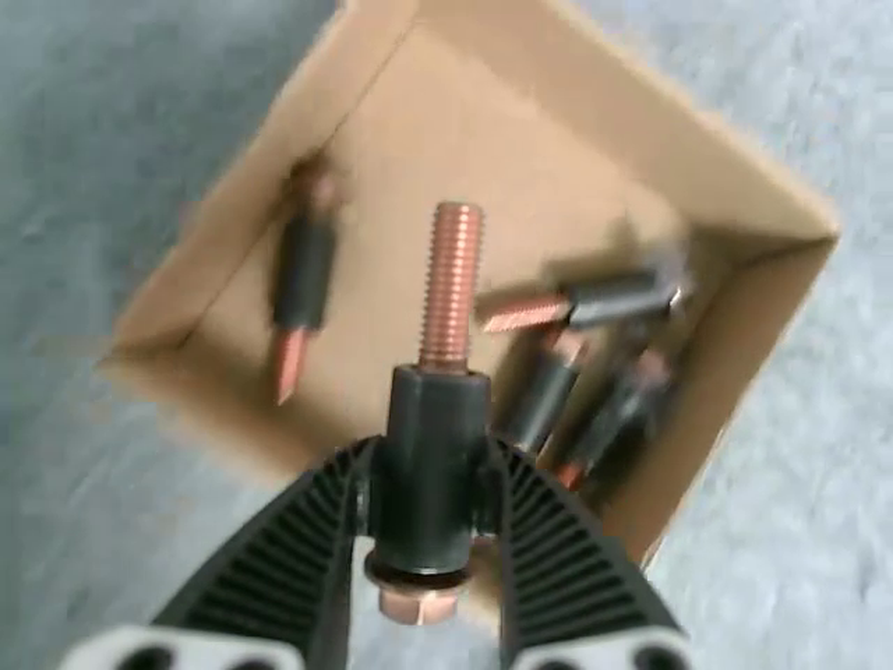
Question: Would it be wrong to deny that the copper bolt seen at (456, 231) is to the left of the dark metal sleeve seen at (309, 237), from the camera's perspective?
Answer: no

Question: For a vector drawn from the copper bolt seen at (456, 231) to the dark metal sleeve seen at (309, 237) in image coordinates, does its horizontal component point left or right?
Answer: left

Question: If someone said the copper bolt seen at (456, 231) is nearer the camera than the dark metal sleeve seen at (309, 237), would they be wrong or right?
Answer: right

